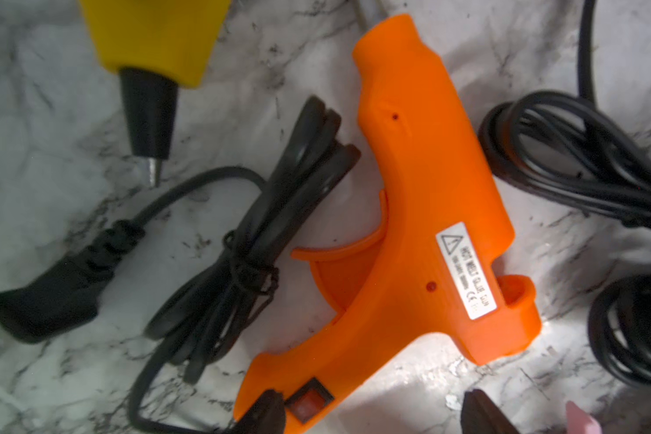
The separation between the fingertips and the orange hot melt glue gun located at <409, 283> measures 4.3 cm.
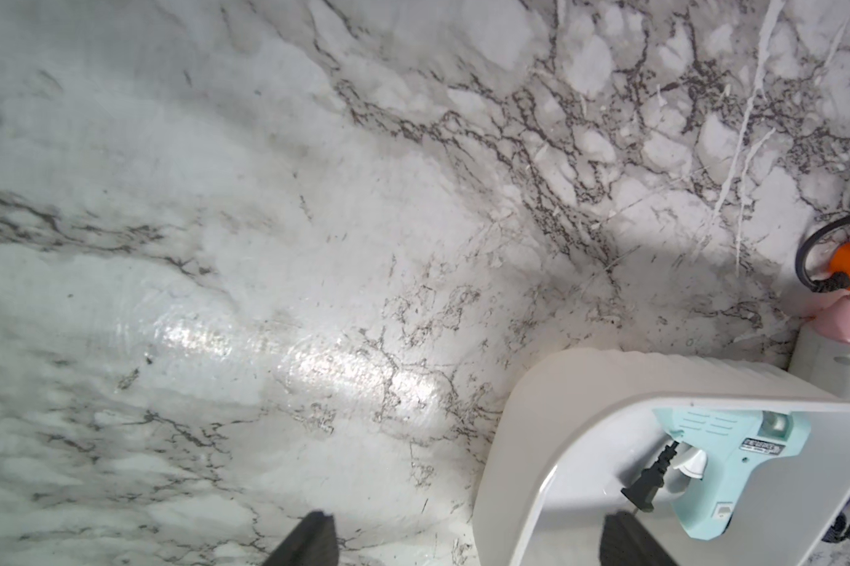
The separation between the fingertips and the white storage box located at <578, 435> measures 8.2 cm.
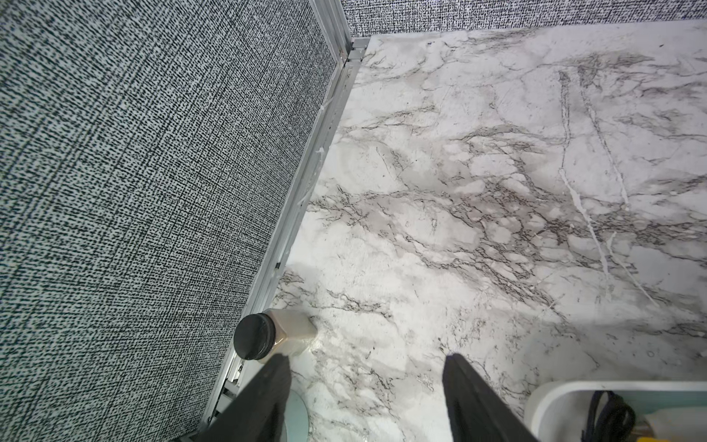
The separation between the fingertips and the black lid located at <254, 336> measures 19.6 cm.
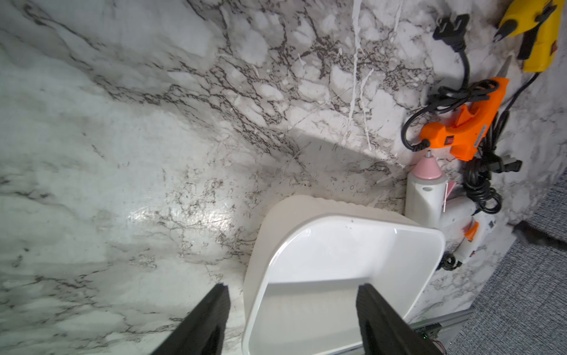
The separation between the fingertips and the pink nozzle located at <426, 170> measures 23.1 cm.
